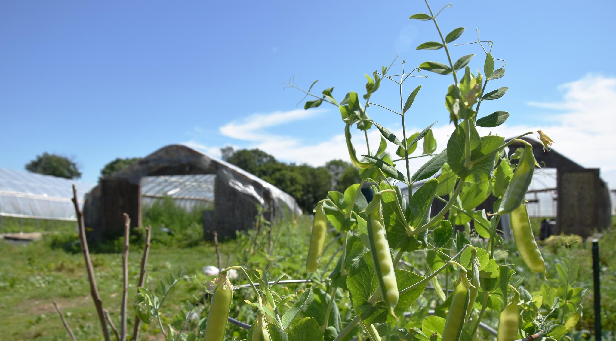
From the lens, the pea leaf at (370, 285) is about 32.3 centimetres away.
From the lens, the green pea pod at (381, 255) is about 31.3 centimetres away.
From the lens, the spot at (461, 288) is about 31.9 centimetres away.
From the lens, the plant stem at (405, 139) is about 33.2 centimetres away.
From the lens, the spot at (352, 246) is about 35.0 centimetres away.
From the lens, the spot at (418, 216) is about 32.7 centimetres away.
